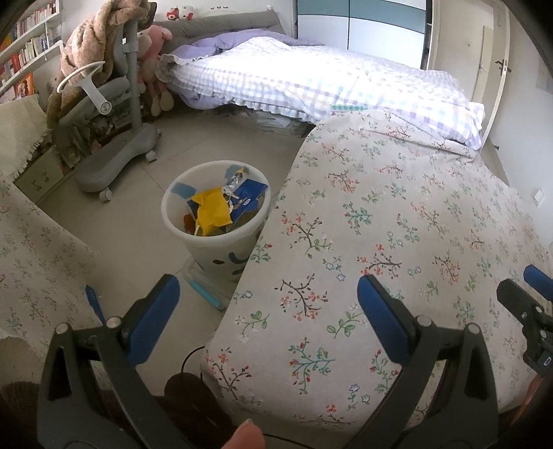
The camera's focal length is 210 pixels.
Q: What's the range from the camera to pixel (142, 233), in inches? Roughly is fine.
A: That's 27 inches.
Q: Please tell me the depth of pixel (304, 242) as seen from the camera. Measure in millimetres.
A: The camera is 262 millimetres from pixel (304, 242).
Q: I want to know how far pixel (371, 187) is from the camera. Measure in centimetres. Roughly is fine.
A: 32 centimetres.
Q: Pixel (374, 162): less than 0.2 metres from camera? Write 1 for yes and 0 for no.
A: 0
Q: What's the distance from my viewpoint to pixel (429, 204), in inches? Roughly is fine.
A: Roughly 11 inches.
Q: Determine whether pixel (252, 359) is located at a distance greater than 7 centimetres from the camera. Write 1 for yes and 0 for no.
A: 1
